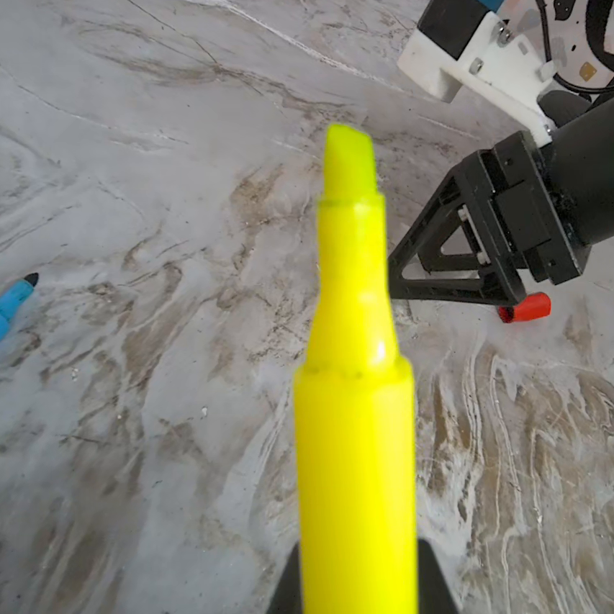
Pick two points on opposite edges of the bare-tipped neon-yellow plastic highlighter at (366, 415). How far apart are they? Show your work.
True span ≈ 1.4 cm
Endpoints: (294, 417), (413, 414)
Span in pixels = √((413 - 294)² + (417 - 414)²) = 119 px
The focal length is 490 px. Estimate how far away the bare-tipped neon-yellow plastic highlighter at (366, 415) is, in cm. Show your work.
Distance = focal length · true span / span in pixels = 490 · 1.4 / 119 = 5.8 cm
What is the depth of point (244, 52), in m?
0.41
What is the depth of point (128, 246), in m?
0.26
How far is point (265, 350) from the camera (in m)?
0.26
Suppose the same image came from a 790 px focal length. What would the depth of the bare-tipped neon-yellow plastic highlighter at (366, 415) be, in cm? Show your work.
Distance = focal length · true span / span in pixels = 790 · 1.4 / 119 = 9.3 cm
